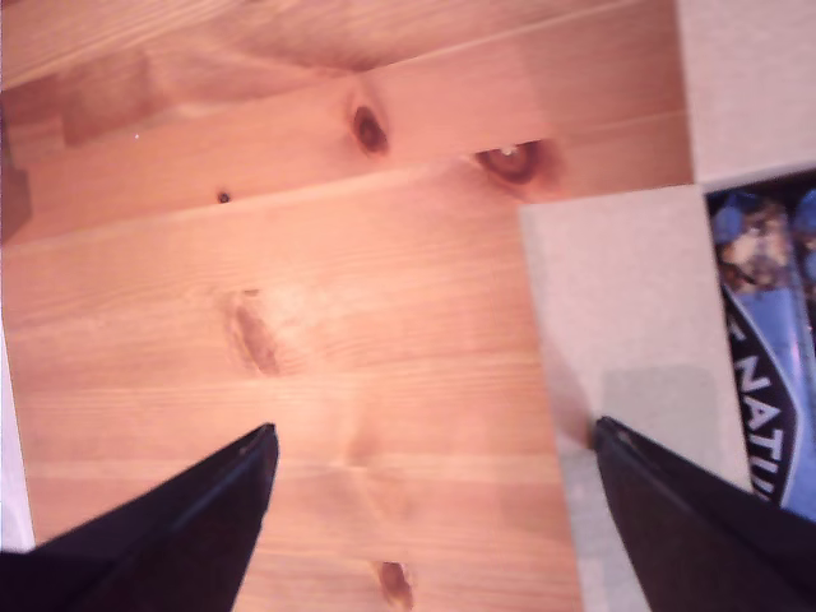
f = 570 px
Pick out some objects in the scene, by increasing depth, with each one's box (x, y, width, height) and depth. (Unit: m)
- open cardboard box: [521, 0, 295, 612], 0.140 m
- blue snack bar: [711, 191, 105, 329], 0.158 m

